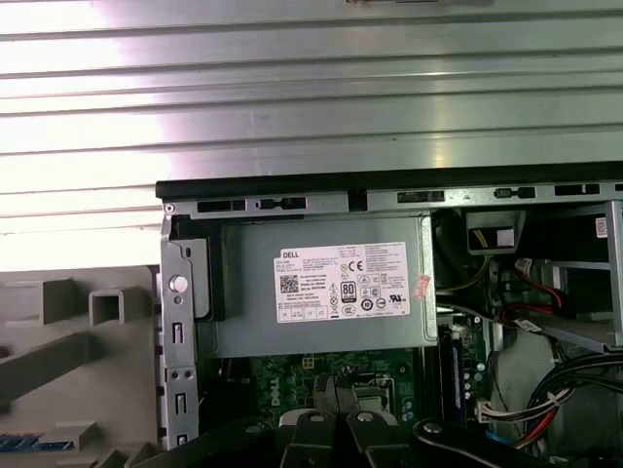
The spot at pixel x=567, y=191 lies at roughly 22.0 cm from the camera.
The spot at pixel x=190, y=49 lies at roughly 38.3 cm from the camera.
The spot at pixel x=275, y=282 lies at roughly 22.3 cm from the camera.
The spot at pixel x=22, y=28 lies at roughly 38.2 cm from the camera.
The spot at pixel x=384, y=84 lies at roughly 38.7 cm from the camera.
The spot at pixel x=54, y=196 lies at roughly 37.8 cm from the camera.
